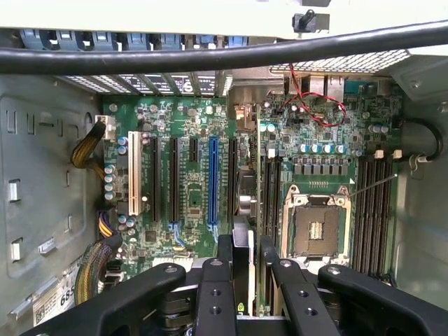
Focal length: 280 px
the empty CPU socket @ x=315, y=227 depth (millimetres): 303
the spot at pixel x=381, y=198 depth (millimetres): 304
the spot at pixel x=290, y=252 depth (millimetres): 303
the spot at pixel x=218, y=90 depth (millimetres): 256
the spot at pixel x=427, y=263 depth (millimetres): 263
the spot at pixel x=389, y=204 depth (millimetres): 304
